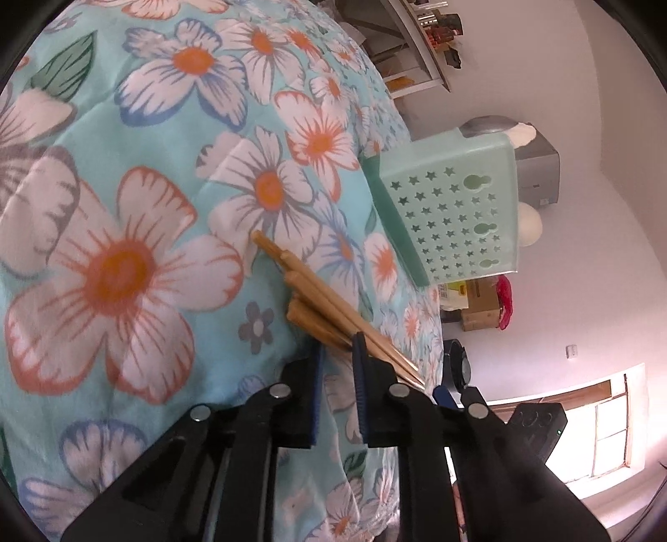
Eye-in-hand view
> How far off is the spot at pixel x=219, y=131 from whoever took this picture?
Around 7.5 cm.
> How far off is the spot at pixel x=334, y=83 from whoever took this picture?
Around 15.2 cm.
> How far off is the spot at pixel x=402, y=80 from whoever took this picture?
Around 150.0 cm.
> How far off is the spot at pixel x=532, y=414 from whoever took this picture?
Around 20.2 cm.
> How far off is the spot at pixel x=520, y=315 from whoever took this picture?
Around 156.6 cm.
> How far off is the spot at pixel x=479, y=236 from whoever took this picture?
Around 23.4 cm.
